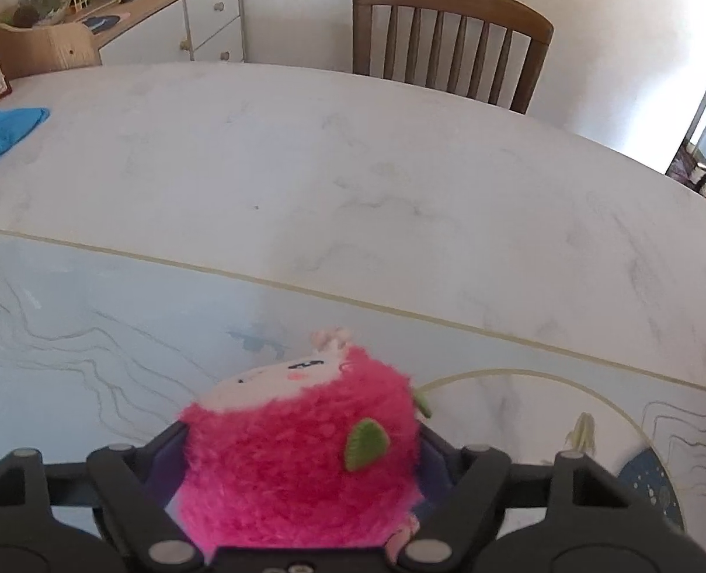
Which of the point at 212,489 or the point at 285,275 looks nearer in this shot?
the point at 212,489

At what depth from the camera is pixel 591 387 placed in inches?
9.10

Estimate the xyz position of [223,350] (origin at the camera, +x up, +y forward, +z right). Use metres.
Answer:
(-0.034, 0.225, -0.069)

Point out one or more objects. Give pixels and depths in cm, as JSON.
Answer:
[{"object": "blue-patterned mat", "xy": [48, 336], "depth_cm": 21.8}, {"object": "table", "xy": [369, 171], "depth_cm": 33.1}]

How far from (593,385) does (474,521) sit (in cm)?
20.8

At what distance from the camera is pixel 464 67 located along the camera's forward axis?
0.921 metres

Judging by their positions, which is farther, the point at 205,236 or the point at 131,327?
the point at 205,236

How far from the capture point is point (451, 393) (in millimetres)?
222

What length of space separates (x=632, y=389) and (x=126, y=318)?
12.51 inches

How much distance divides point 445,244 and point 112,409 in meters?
0.228

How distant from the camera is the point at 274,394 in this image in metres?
0.121

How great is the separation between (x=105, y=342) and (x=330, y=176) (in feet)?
0.653

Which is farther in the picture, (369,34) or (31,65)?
(369,34)

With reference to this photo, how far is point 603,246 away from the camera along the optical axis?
310mm

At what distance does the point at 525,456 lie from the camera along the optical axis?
0.663 feet

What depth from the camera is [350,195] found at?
0.311 metres

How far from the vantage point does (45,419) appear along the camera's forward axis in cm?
18.5

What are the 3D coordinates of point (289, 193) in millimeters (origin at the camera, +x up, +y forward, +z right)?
(68, 308, -45)
